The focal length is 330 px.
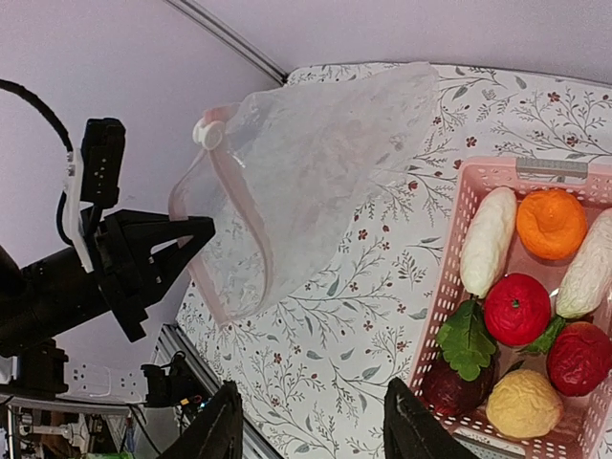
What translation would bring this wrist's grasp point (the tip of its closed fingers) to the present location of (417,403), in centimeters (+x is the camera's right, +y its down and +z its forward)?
(2.8, -0.6, -1.9)

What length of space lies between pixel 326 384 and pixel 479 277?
27.3cm

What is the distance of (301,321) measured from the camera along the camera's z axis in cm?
51.1

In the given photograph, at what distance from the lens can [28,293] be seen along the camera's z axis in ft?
0.53

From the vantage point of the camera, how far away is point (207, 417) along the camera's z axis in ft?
0.23

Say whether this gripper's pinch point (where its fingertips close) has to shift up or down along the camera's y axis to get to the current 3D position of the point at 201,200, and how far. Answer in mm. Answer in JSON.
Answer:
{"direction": "up", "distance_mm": 74}

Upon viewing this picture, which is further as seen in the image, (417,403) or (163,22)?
(163,22)

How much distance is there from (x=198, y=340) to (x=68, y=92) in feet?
1.98

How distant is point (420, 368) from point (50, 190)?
0.71 meters

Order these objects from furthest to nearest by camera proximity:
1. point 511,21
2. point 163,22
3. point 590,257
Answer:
point 163,22
point 511,21
point 590,257

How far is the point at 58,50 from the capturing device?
448 mm

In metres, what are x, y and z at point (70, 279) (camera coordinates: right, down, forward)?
(-0.163, 0.036, 0.181)

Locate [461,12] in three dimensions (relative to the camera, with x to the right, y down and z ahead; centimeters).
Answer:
(21.7, -30.3, 35.5)

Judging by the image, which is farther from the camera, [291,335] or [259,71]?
[259,71]

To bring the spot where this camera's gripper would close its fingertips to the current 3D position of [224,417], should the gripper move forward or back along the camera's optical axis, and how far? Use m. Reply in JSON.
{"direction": "back", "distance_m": 0.019}

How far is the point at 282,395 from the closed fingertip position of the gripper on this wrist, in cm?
45.4

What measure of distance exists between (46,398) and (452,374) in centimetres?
52.2

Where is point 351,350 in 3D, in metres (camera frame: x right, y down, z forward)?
(0.062, 0.174, 0.438)

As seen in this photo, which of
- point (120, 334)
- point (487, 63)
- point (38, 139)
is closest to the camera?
point (487, 63)

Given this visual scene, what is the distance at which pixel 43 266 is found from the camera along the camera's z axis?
0.18m

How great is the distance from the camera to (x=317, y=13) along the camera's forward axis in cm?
50.9

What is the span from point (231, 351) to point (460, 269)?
45.4cm

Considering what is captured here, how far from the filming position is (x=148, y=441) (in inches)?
26.20

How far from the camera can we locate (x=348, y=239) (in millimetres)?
502

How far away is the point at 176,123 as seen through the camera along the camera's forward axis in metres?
0.68

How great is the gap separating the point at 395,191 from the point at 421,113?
138mm

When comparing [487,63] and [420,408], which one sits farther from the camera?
[487,63]
